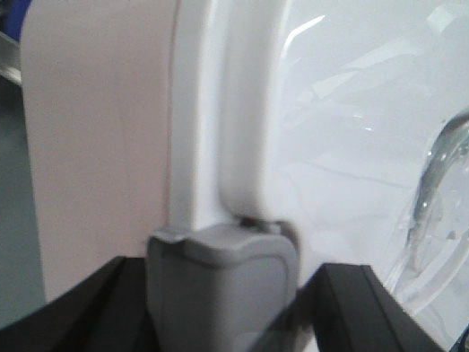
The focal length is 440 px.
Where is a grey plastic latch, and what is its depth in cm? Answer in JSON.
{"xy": [221, 282], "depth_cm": 8.7}
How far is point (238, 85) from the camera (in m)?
0.089
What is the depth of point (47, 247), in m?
0.140
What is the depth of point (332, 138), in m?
0.111
